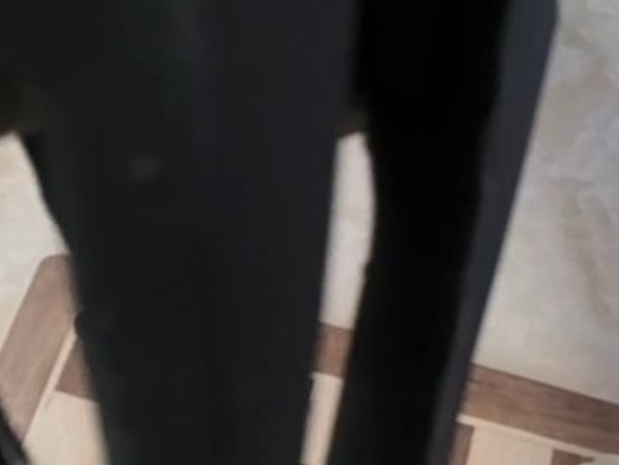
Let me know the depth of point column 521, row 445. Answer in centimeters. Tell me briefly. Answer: It's roughly 29.9 cm from the lens.
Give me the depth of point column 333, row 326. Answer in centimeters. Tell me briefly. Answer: 31.8 cm from the camera.
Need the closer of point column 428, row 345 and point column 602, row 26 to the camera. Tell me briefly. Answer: Point column 428, row 345 is nearer the lens.
